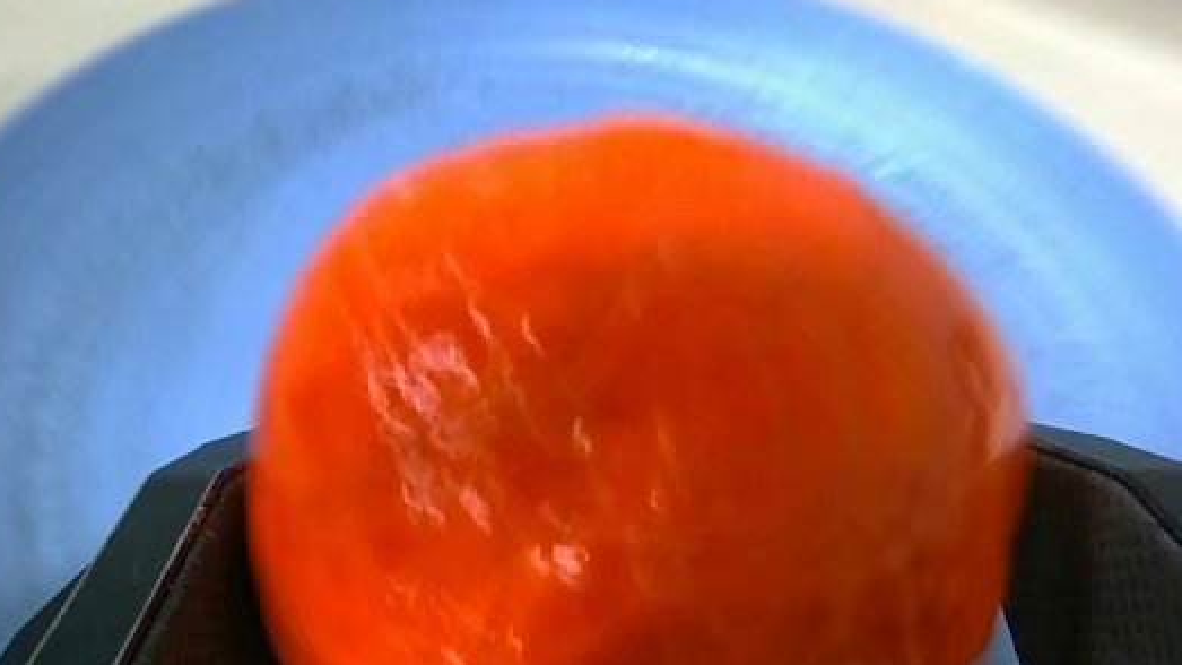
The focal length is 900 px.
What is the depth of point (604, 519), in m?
0.062
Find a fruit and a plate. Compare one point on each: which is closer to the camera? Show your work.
Fruit: at (624, 480), depth: about 6.3 cm
Plate: at (62, 351), depth: about 13.5 cm
Depths: 6.3 < 13.5
Answer: fruit
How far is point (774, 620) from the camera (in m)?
0.062
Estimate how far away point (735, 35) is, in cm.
19.4
